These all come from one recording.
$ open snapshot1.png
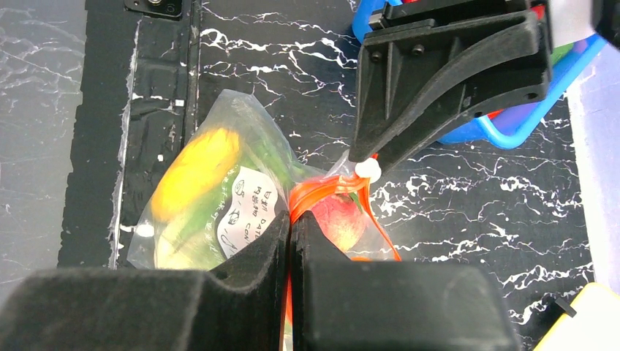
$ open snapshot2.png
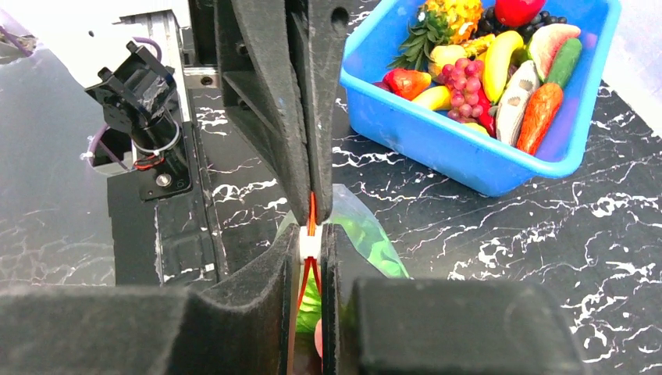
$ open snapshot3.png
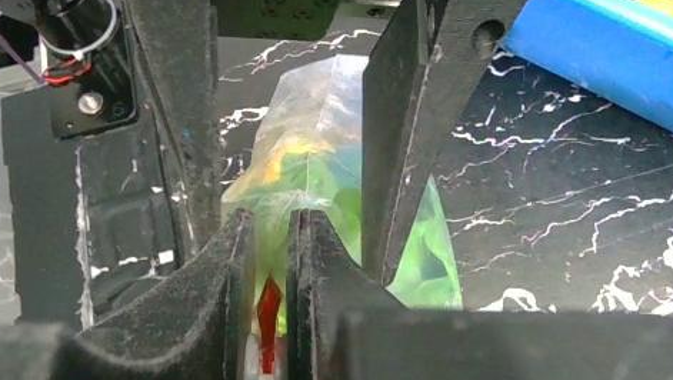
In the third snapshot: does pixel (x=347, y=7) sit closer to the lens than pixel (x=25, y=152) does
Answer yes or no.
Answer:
Yes.
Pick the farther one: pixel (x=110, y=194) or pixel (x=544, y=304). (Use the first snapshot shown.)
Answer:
pixel (x=544, y=304)
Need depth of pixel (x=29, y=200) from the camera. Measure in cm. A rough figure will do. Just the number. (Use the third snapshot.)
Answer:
46
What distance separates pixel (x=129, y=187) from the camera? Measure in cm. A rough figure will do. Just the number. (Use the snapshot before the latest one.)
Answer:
47
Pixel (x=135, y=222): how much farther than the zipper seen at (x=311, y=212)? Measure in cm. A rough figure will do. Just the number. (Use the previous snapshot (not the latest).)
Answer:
30
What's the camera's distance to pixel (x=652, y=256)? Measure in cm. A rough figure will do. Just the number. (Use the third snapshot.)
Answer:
43
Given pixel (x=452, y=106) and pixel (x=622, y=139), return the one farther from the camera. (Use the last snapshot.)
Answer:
pixel (x=622, y=139)
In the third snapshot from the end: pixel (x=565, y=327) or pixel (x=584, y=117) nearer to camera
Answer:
pixel (x=565, y=327)
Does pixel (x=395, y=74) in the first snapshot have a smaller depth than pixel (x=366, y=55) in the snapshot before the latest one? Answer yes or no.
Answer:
Yes.
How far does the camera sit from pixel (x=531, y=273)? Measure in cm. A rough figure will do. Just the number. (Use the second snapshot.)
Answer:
43
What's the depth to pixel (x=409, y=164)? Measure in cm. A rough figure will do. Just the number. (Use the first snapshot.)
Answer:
49
